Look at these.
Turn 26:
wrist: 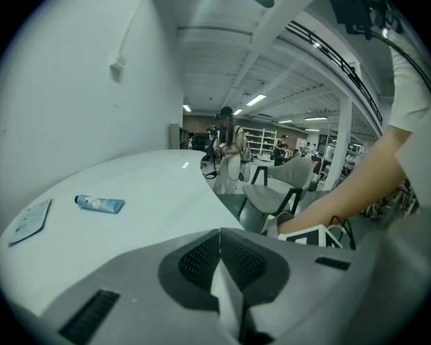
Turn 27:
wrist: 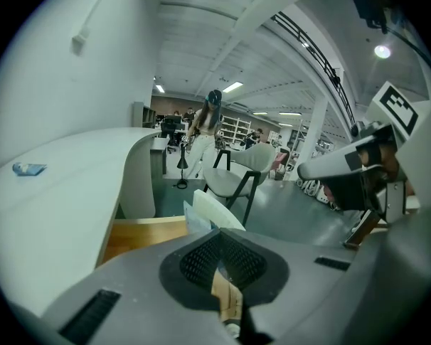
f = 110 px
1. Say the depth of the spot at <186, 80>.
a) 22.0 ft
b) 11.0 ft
b)
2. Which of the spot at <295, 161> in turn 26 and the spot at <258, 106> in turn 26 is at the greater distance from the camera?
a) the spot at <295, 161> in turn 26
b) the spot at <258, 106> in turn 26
b)
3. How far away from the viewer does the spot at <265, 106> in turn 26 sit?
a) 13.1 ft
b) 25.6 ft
a)
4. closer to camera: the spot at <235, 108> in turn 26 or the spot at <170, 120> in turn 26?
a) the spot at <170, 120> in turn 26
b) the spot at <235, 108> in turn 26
a)
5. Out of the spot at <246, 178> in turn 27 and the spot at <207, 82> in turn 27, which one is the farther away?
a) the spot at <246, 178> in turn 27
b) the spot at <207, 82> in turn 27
b)
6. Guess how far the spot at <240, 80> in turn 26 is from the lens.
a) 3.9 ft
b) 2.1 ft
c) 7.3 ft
c)
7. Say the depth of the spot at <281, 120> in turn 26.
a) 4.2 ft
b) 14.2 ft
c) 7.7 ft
b)
